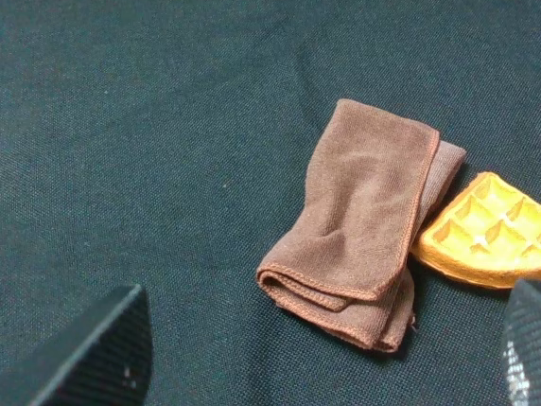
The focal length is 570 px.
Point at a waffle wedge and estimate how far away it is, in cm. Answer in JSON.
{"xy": [499, 234], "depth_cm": 33.5}
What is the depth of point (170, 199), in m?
0.368
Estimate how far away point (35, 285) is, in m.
0.337
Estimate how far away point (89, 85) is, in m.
0.429
